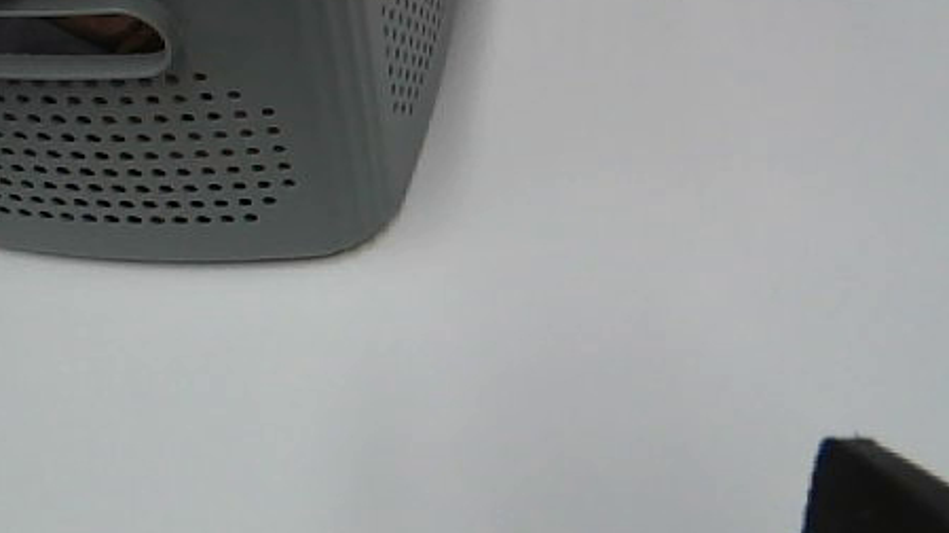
Q1. If one arm comes in from the left edge of the photo and another from the right, which arm is farther from the grey perforated basket at 256,140, left or right?
A. left
B. right
A1. B

Q2. Would shoving the grey perforated basket at 256,140 rightward bring it closer to the middle of the picture?
A. yes
B. no
A2. A

